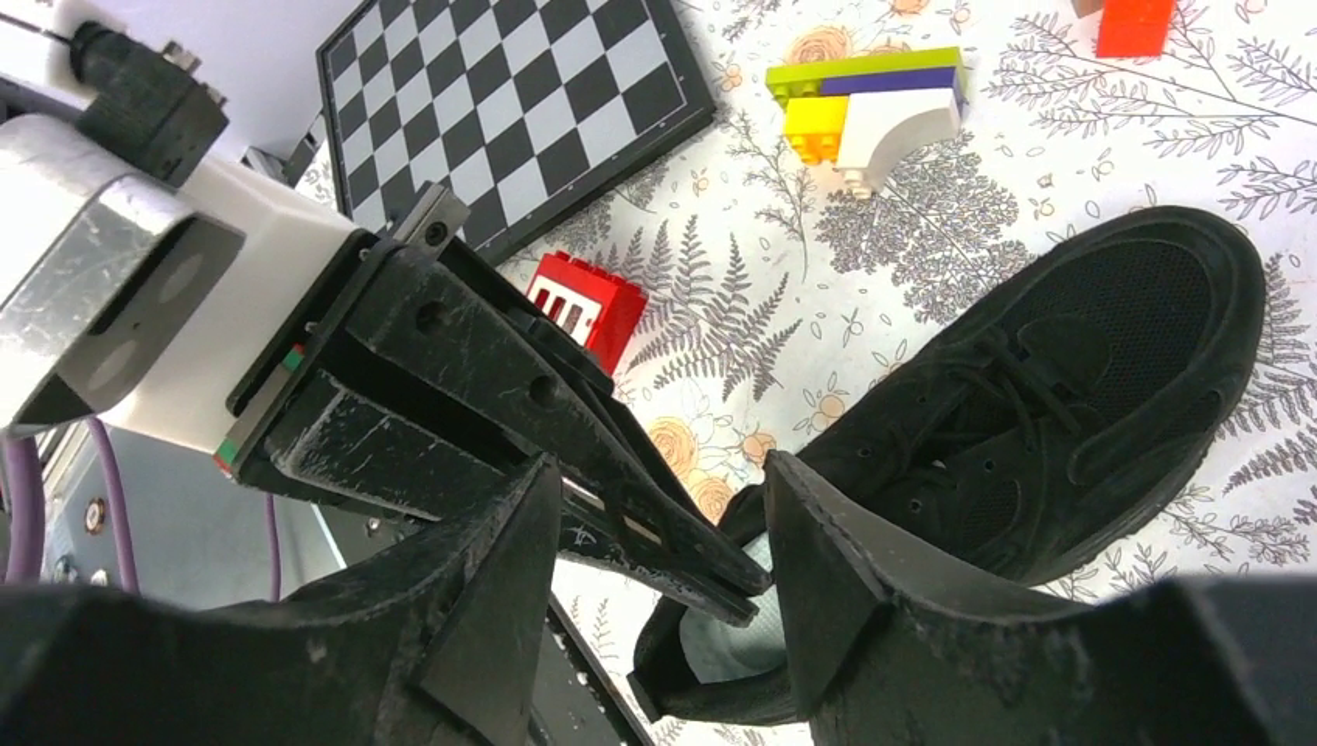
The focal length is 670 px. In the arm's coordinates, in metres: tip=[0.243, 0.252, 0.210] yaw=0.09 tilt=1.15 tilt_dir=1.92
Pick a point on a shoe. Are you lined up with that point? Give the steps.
Shoe: at (1027, 442)
Where the gripper would land, going straight down: (877, 495)
Offset right in the image: about 0.070 m
Offset up in the image: about 0.014 m
Image right, in the arm's axes = (cos(yaw), sin(yaw)) = (cos(0.09), sin(0.09)) = (0.996, 0.090)
Image up, in the arm's axes = (-sin(yaw), cos(yaw)) = (-0.090, 0.996)
Move = offset right * image right + offset up * image up = 0.070 * (0.996, 0.090) + 0.014 * (-0.090, 0.996) = (0.068, 0.020) m
New position = tip + move = (0.243, 0.252) + (0.068, 0.020) = (0.311, 0.272) m
Distance to move = sqrt(0.068^2 + 0.020^2) = 0.071 m
Lined up (within 0.02 m)? 0.071 >= 0.02, so no
